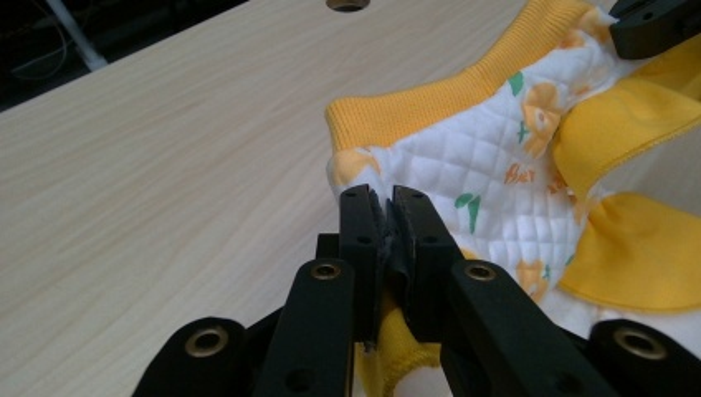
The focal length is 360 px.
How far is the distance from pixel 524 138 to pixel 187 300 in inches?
7.77

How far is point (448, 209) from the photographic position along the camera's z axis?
121 mm

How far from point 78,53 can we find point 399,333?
1.84 metres

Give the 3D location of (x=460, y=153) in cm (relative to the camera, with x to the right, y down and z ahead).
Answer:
(3.6, -1.5, 11.9)

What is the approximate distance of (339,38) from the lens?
363 mm

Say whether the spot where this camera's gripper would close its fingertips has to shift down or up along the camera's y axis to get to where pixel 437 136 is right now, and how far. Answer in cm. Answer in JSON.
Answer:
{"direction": "up", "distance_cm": 2.8}

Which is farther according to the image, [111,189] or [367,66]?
[367,66]

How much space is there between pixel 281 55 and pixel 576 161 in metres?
0.29

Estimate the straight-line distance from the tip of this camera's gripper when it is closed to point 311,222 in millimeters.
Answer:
132

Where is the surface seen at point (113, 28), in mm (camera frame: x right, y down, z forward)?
(-1007, -721, 1509)

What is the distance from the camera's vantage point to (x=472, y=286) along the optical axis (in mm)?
66

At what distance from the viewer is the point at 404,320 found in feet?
0.27

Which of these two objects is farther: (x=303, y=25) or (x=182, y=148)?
(x=303, y=25)

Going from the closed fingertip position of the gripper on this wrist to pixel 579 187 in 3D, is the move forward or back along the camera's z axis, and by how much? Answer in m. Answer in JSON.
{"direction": "forward", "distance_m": 0.027}

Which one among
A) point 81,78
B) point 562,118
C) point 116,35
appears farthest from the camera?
point 116,35

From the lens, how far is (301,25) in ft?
1.25

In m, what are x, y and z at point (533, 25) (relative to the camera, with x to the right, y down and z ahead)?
(0.069, -0.066, 0.136)

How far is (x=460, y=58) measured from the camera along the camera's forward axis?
0.34m

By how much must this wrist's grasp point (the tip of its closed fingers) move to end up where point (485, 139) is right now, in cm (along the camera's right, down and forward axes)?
(3.6, -2.8, 0.9)

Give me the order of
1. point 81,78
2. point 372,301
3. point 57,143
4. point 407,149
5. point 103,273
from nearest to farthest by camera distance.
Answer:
point 372,301, point 407,149, point 103,273, point 57,143, point 81,78

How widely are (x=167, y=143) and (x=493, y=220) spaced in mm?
254

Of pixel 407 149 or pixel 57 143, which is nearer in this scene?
pixel 407 149

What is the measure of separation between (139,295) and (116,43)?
168.8 cm

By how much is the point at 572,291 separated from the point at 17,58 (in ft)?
6.38

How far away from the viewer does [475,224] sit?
132 millimetres

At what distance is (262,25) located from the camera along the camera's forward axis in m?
0.38

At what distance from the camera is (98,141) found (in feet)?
0.95
